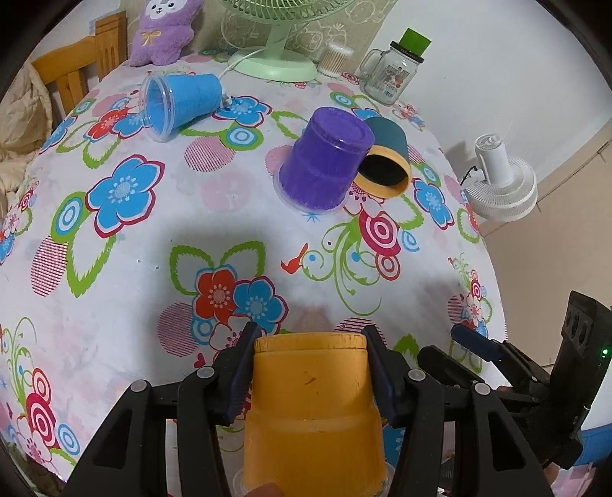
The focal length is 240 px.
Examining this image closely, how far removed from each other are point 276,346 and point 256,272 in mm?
96

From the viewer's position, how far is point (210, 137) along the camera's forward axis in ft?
0.695

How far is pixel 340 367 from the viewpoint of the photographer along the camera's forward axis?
0.083 meters

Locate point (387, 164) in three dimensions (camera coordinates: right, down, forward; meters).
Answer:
(0.094, -0.123, 0.250)

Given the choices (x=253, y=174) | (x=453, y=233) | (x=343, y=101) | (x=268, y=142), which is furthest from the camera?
(x=343, y=101)

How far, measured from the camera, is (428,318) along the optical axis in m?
0.212

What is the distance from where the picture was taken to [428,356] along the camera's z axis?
0.138 metres

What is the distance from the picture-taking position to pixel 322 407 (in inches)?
2.95

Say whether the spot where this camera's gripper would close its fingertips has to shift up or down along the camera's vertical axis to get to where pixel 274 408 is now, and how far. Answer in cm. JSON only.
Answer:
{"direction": "down", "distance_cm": 2.0}

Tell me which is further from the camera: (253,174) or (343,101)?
(343,101)

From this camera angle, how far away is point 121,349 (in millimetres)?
120

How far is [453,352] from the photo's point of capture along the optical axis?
20.9 cm

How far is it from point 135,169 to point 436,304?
0.340 meters

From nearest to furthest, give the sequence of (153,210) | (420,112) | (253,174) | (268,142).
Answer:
(153,210) < (253,174) < (268,142) < (420,112)

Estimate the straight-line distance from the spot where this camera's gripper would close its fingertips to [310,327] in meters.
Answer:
0.044

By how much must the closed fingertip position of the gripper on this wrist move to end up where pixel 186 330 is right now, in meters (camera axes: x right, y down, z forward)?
(-0.085, 0.009, 0.013)

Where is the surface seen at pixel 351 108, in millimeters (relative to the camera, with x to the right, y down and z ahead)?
(73, -268, 327)

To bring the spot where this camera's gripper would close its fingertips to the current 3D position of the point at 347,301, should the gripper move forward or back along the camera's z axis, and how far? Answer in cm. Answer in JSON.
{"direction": "forward", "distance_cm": 6.0}

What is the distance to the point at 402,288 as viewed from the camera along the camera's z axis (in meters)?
0.215

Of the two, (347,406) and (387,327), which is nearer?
(347,406)

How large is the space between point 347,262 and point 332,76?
0.434 meters

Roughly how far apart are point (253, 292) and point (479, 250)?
335mm

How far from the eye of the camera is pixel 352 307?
0.190 m

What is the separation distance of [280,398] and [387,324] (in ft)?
0.462

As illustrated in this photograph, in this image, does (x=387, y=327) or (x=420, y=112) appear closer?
(x=387, y=327)

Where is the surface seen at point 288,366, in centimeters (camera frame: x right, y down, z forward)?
(-0.8, 3.7, 8.2)

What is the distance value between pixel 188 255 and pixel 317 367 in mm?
133
